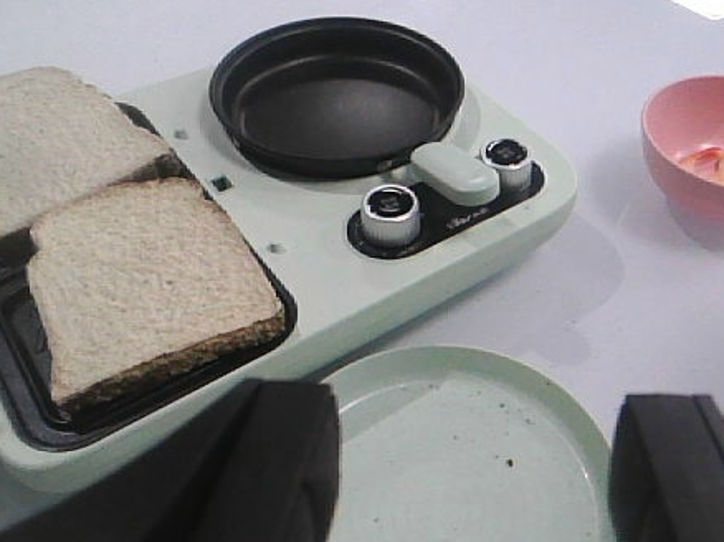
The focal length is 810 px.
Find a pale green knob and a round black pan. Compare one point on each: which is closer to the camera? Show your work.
Pale green knob: pixel (453, 169), depth ≈ 45.3 cm
Round black pan: pixel (338, 95), depth ≈ 57.3 cm
Comparison: 45.3 < 57.3
Answer: pale green knob
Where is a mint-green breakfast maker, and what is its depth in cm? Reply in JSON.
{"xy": [500, 218], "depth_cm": 48.3}
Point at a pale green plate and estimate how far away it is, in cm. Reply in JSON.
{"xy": [468, 509], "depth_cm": 40.9}
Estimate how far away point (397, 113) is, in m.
0.561
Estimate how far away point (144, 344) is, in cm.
38.7
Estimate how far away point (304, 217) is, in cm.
47.5
